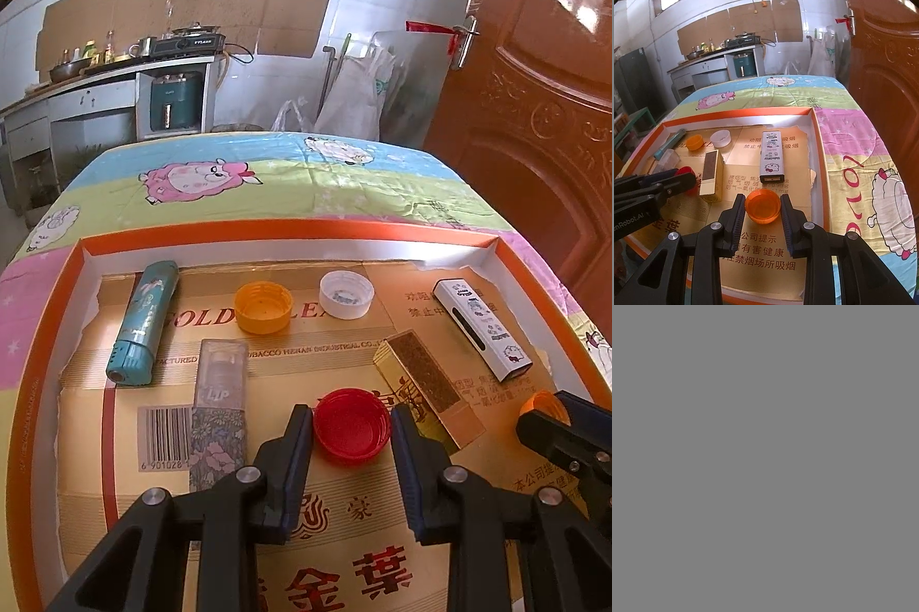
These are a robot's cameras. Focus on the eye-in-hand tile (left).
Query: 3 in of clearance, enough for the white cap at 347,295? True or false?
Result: true
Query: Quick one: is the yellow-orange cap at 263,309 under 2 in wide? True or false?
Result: true
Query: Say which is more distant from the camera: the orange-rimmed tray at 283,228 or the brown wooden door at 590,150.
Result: the brown wooden door
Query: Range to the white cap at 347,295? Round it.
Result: 7 in
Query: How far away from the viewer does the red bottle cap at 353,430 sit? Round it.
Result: 5 in
